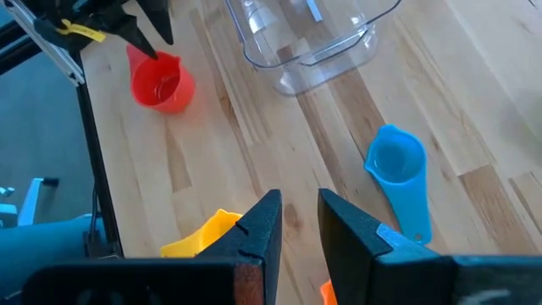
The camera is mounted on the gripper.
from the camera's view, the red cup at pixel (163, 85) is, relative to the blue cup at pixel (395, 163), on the left.
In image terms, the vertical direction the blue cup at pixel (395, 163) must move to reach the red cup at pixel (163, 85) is up.
